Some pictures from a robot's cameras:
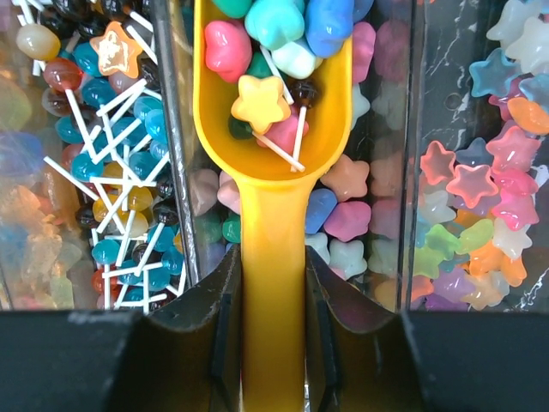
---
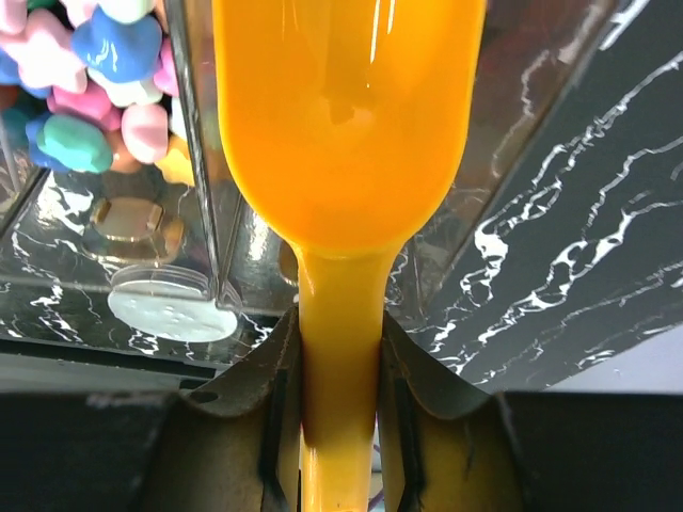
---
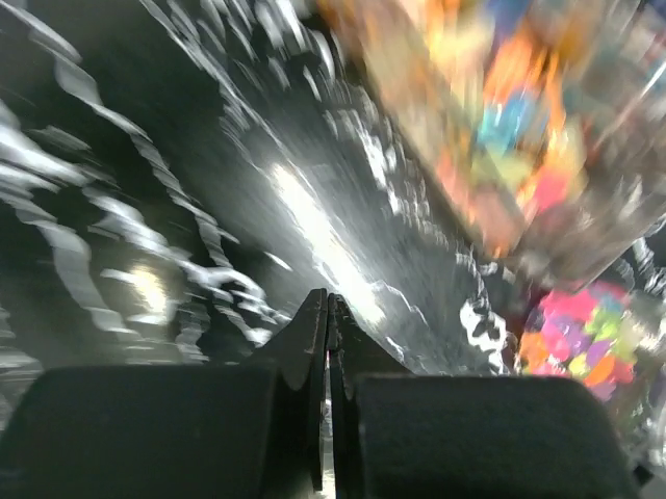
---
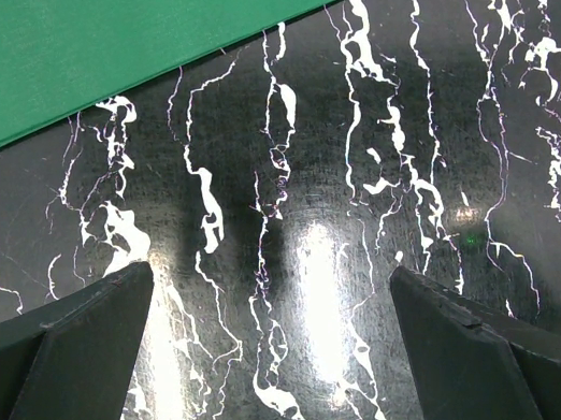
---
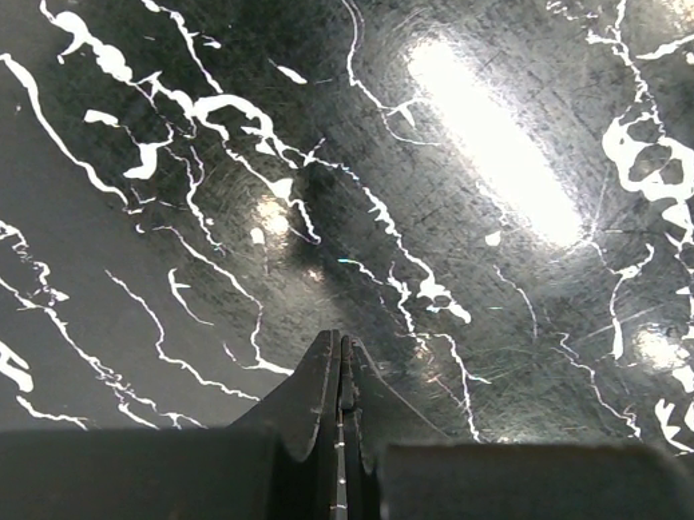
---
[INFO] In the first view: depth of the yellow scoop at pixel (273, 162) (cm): 12.9
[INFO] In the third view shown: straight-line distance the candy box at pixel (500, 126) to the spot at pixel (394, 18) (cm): 7.0
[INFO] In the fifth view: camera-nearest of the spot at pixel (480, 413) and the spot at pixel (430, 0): spot at pixel (430, 0)
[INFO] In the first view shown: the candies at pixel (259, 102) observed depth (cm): 12.7
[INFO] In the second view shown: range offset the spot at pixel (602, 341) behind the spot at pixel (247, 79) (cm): 23.5
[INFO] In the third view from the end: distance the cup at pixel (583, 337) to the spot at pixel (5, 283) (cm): 30.7
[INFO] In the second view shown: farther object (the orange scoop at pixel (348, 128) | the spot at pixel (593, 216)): spot at pixel (593, 216)
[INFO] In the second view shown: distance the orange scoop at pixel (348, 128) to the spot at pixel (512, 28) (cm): 8.3
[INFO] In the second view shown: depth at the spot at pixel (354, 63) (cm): 8.8
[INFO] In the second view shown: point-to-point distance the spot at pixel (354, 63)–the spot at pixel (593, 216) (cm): 17.1
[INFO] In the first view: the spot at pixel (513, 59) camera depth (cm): 14.4
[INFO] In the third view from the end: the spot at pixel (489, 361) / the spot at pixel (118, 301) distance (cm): 21.3
